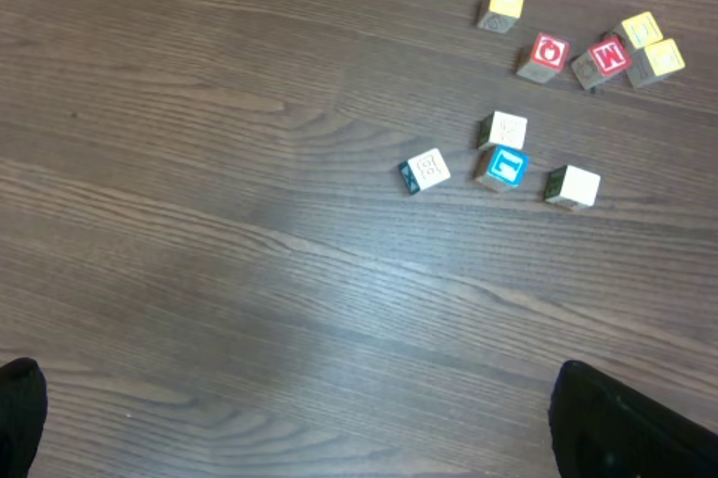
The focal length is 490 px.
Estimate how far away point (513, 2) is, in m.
0.450
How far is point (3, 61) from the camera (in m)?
0.470
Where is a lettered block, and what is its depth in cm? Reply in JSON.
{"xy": [502, 6], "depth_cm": 45.0}
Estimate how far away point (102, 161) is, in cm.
45.8
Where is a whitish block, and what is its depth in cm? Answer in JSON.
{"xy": [502, 125], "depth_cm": 43.4}
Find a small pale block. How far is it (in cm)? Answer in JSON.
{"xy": [423, 170], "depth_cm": 42.8}
